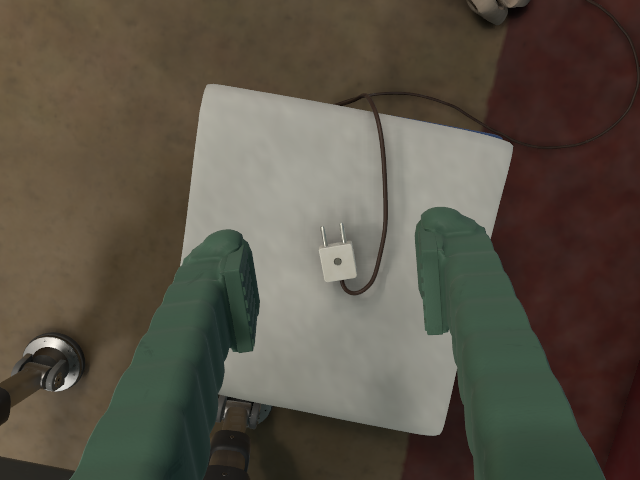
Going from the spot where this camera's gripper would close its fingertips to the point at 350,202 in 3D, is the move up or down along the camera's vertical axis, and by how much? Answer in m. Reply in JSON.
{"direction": "up", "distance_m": 0.046}

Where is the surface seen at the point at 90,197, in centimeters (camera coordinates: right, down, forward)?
(-34.7, -6.4, 85.5)

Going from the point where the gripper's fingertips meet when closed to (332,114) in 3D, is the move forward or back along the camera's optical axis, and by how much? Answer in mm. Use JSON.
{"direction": "forward", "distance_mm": 255}

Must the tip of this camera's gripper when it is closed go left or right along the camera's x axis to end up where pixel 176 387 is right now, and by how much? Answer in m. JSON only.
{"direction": "left", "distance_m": 0.039}

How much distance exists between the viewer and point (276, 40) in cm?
79.1

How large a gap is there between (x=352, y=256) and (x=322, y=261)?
0.086 feet

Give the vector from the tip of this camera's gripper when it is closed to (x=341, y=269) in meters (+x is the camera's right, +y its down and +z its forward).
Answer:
(0.012, 0.013, 0.255)

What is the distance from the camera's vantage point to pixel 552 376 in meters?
0.115

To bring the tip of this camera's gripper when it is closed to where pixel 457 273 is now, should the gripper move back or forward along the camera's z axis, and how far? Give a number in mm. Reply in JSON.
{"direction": "back", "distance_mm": 55}

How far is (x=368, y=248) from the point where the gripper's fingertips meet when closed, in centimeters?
28.7

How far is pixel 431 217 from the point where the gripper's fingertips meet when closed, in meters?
0.045

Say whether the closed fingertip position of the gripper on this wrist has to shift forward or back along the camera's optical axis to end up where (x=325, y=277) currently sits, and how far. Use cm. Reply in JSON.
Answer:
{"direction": "forward", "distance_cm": 25.7}

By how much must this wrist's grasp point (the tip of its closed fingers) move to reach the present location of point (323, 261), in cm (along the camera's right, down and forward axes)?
(-0.3, 0.6, 25.4)

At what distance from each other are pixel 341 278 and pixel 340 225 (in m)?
0.046

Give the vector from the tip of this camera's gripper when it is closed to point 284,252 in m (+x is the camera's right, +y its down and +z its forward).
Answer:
(-0.039, -0.001, 0.289)

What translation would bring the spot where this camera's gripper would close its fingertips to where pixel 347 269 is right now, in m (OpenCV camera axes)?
(0.017, 0.013, 0.255)

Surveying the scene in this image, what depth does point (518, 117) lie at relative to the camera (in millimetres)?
796

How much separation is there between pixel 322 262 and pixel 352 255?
1.05 inches

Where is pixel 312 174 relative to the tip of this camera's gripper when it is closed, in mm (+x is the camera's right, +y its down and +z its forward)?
(-13, -70, 267)

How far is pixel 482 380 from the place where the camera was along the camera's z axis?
11.8 cm
